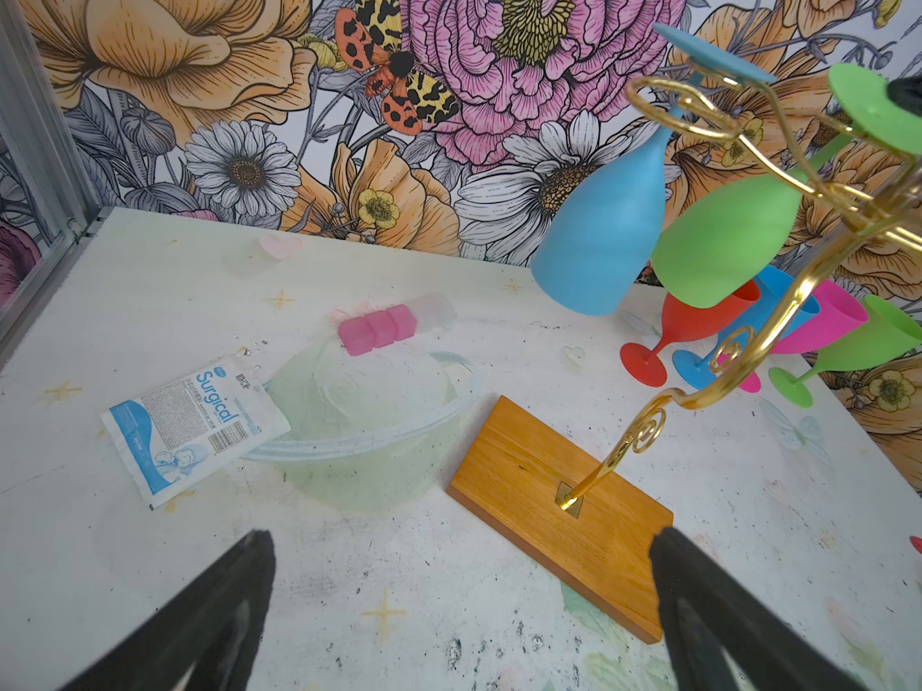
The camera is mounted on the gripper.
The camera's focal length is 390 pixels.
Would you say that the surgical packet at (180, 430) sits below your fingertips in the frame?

No.

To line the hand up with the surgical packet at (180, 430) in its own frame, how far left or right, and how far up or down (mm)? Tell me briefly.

Move 242 mm to the left and 129 mm down.

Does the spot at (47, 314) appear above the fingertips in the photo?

Yes.

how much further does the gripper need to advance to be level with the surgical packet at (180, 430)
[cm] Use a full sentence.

The approach-axis offset between the TCP and the surgical packet at (180, 430) is 19.8 cm.

